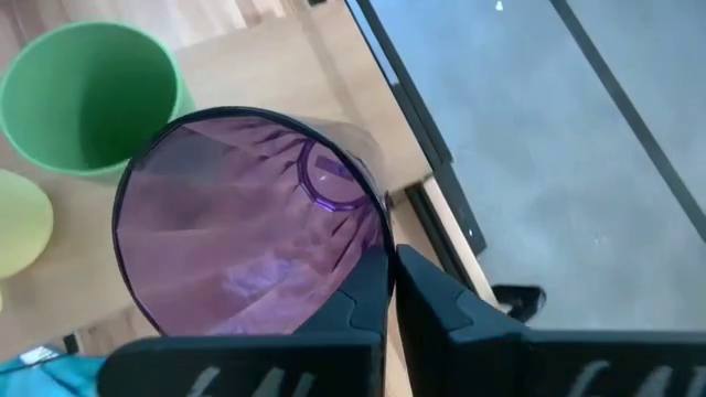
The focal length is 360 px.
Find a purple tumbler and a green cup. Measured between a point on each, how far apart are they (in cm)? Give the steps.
Purple tumbler: pixel (250, 213), depth ≈ 14.9 cm
Green cup: pixel (94, 92), depth ≈ 21.2 cm
Offset in the image plane ≈ 13.5 cm
Depth offset = 21.2 - 14.9 = 6.3 cm
Distance = √(offset in the image plane² + depth offset²) = √(13.5² + 6.3²) = 14.9 cm
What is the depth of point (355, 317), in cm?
6.3
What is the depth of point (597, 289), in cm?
132.7
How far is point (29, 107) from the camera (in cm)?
18.4
